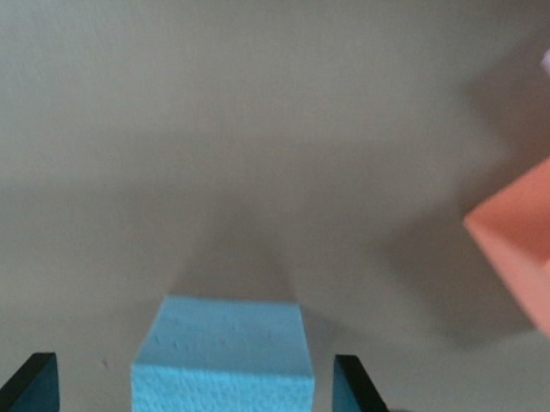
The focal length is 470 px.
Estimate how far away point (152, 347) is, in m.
0.162
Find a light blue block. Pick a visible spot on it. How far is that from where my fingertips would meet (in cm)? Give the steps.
Where the fingertips would meet: at (195, 381), depth ≈ 16.4 cm
Light blue block: at (222, 371), depth ≈ 14.7 cm
Ahead = object depth - fingertip depth = 14.7 - 16.4 = -1.7 cm
Right of the fingertips ≈ 1.0 cm
Down from the fingertips ≈ -1.0 cm
Total distance = sqrt(ahead^2 + right^2 + down^2) = sqrt((-1.7)^2 + 1.0^2 + (-1.0)^2) = 2.2 cm
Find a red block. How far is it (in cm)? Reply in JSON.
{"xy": [540, 229], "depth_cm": 15.2}
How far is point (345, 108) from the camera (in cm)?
18.3
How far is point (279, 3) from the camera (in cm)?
17.9
